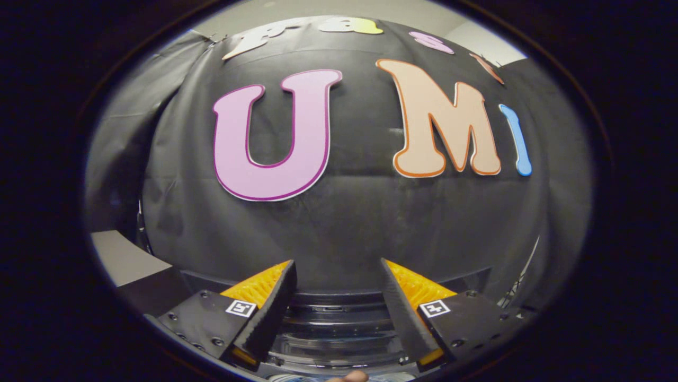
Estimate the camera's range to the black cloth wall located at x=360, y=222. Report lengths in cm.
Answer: approx. 31.5 cm
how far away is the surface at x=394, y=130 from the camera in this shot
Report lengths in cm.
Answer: approx. 29.9 cm
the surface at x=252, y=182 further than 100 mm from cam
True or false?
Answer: true
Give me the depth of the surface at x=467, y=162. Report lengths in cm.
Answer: approx. 30.7 cm
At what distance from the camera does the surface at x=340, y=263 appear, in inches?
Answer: approx. 12.6 in
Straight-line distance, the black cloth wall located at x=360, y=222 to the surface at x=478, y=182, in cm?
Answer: approx. 29.8 cm
